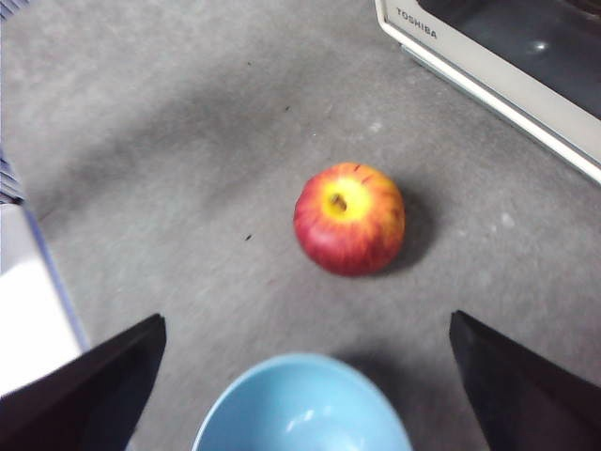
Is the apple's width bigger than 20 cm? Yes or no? no
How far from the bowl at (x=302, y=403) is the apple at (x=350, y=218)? Measured in 3D, the distance from the apple to the bowl is 11.8 cm.
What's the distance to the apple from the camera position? The camera is separated from the apple by 25.5 cm.
